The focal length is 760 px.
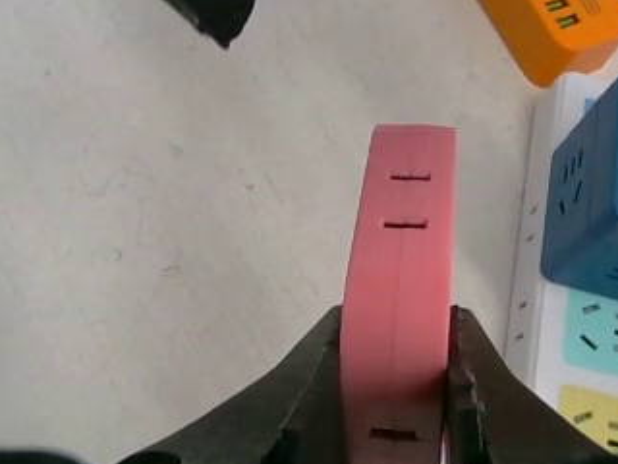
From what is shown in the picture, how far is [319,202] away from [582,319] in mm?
113

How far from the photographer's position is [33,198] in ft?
0.959

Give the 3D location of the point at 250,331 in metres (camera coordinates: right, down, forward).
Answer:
(-0.021, 0.037, 0.284)

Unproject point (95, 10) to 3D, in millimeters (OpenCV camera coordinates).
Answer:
(-85, -90, 326)

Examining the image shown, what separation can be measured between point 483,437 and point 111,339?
0.214 m

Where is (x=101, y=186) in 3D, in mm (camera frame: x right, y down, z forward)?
(-76, -17, 298)

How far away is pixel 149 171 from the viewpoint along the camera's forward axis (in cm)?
30.3

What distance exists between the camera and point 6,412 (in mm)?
264

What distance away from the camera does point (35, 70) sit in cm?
31.2

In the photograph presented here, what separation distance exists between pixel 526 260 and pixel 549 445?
0.226m

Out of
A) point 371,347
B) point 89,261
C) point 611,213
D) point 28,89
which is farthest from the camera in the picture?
point 28,89

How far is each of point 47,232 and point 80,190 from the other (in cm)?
2.0

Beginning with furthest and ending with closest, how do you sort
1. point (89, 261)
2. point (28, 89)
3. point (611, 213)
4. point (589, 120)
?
point (28, 89), point (89, 261), point (589, 120), point (611, 213)

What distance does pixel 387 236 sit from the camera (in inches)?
4.83

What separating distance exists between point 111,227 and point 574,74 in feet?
0.652

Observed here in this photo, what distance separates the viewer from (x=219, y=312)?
28.6cm

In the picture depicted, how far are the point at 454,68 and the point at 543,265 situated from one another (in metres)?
0.114

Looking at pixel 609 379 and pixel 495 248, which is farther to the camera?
pixel 495 248

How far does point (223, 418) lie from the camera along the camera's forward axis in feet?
0.305

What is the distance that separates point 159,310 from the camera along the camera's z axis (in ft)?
0.928

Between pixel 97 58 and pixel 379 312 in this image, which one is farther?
pixel 97 58

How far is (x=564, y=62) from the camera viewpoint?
32.9 centimetres

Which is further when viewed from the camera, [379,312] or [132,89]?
[132,89]
